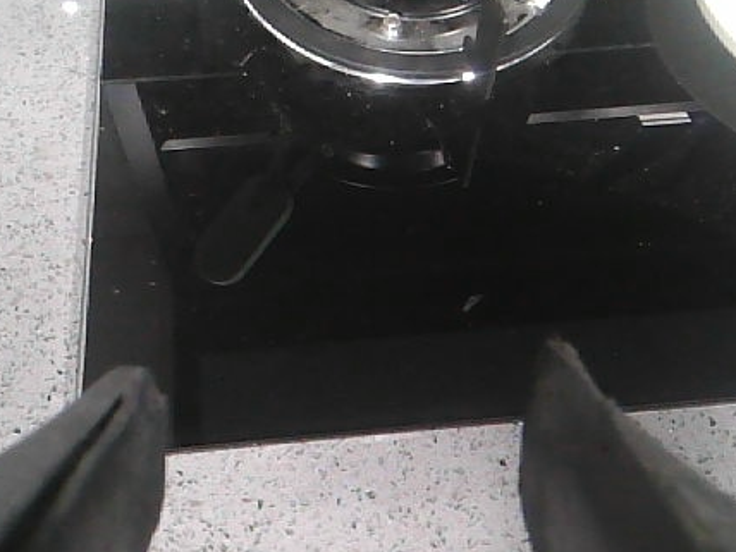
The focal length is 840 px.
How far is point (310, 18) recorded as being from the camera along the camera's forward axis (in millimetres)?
378

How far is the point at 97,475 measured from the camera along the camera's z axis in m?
0.090

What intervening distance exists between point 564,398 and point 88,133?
0.301 meters

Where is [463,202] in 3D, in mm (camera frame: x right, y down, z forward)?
(39, -31, 348)

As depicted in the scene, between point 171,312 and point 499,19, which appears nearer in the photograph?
point 171,312

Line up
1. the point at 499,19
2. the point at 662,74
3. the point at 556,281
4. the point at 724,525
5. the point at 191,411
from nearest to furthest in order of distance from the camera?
the point at 724,525 < the point at 191,411 < the point at 556,281 < the point at 499,19 < the point at 662,74

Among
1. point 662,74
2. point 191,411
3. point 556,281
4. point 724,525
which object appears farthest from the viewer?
point 662,74

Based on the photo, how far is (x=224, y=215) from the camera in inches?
13.45

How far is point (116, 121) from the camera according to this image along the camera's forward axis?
1.187 feet

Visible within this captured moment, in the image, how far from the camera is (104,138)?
358mm

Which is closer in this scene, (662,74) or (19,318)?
(19,318)

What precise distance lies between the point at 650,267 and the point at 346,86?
0.151m

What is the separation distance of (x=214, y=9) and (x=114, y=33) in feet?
0.155

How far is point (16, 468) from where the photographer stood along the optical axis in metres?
0.084

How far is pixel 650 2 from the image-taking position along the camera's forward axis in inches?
15.85

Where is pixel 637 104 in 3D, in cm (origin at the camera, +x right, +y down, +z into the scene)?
(11.9, -7.6, 37.3)

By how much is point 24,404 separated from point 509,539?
0.580 ft

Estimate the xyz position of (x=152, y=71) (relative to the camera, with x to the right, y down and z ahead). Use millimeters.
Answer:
(-97, -92, 375)

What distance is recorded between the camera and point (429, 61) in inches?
14.51

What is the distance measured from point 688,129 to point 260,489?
0.235 meters

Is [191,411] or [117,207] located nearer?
[191,411]

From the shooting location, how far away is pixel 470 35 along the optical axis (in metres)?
0.374
